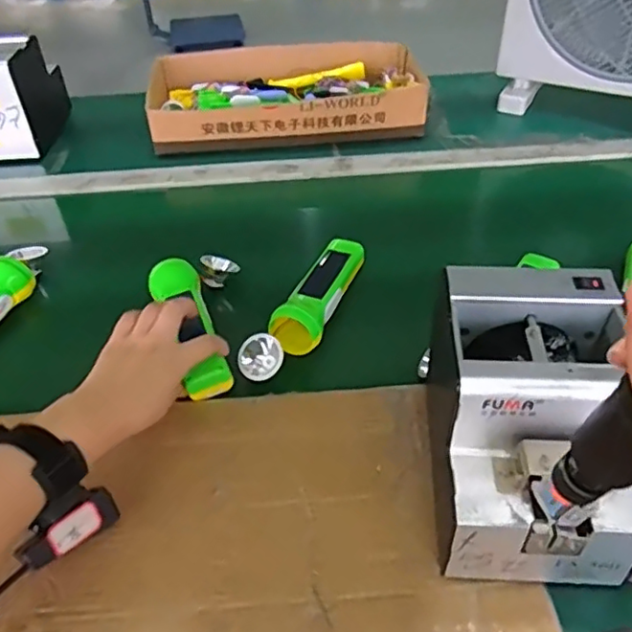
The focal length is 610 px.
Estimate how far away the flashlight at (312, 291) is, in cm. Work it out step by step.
Edge pixels: (362, 246), (281, 347)
True span ≈ 13.7 cm
Span in the image = √((362 − 281)² + (347 − 246)²) = 129 px
Distance from the camera = focal length × true span ÷ span in the image = 610 × 13.7 ÷ 129 = 64.8 cm
